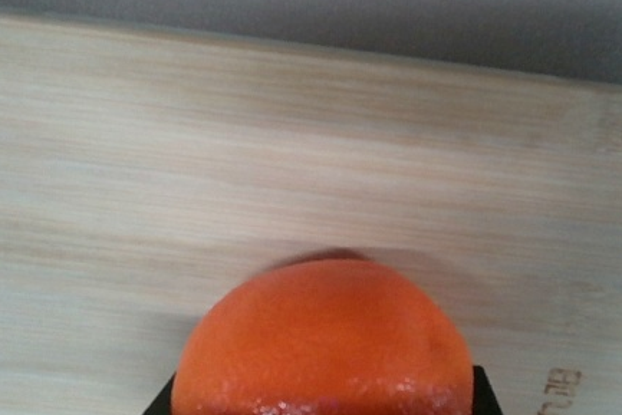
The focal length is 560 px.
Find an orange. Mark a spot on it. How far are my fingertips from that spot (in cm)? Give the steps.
Where the fingertips would meet: at (333, 406), depth ≈ 16.4 cm
Orange: at (323, 384), depth ≈ 11.5 cm
Forward = object depth - fingertip depth = 11.5 - 16.4 = -4.9 cm
Right of the fingertips ≈ 0.1 cm
Down from the fingertips ≈ -2.3 cm
Distance = √(forward² + right² + down²) = √((-4.9)² + 0.1² + (-2.3)²) = 5.4 cm
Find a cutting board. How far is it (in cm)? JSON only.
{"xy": [107, 174], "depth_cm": 14.9}
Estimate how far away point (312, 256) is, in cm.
15.7
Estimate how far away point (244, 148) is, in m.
0.146
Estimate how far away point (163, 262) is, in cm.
15.8
